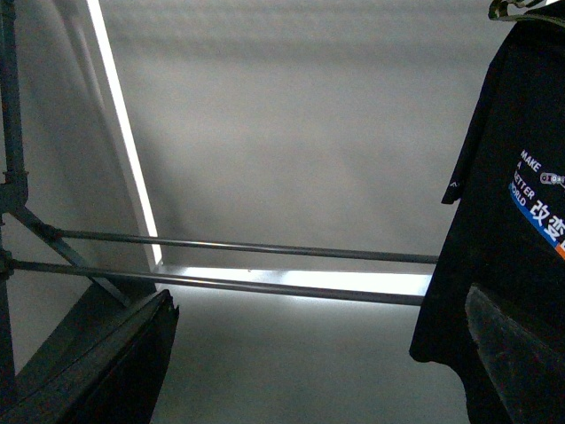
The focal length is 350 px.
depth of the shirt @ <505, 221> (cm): 61.2
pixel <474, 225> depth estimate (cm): 65.5
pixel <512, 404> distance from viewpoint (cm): 8.2
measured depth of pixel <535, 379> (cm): 7.5
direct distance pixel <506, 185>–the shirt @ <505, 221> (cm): 6.2
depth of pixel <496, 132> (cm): 58.3
